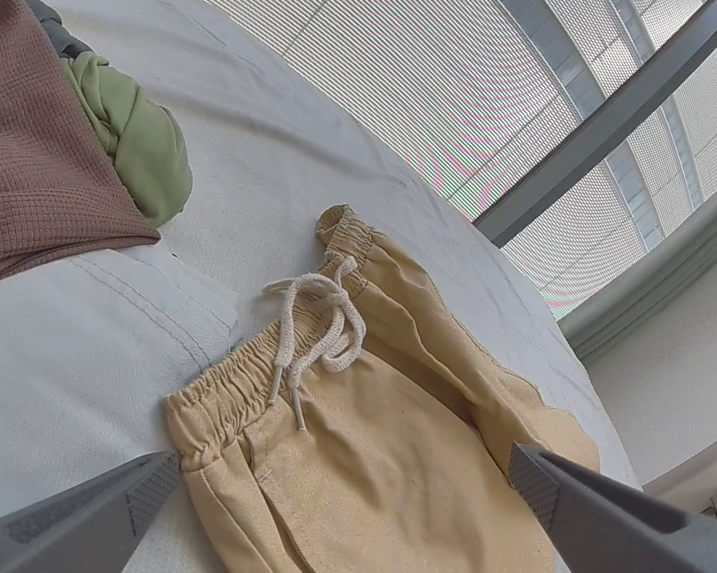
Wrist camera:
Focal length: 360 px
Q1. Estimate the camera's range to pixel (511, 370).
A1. approx. 502 mm

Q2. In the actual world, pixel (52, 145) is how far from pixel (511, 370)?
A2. approx. 562 mm

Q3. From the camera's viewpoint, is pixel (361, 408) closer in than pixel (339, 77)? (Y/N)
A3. Y

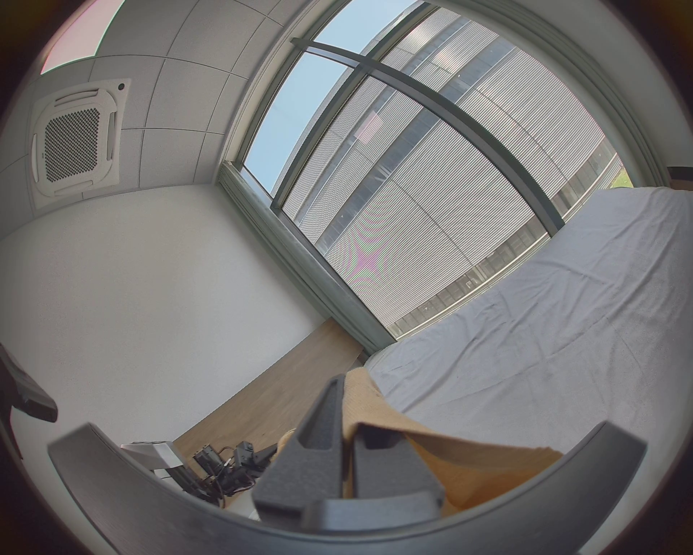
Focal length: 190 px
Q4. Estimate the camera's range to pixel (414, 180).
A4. approx. 1094 mm

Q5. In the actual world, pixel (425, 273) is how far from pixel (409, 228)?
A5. approx. 327 mm

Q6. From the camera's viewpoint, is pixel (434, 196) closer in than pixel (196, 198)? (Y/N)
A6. Y

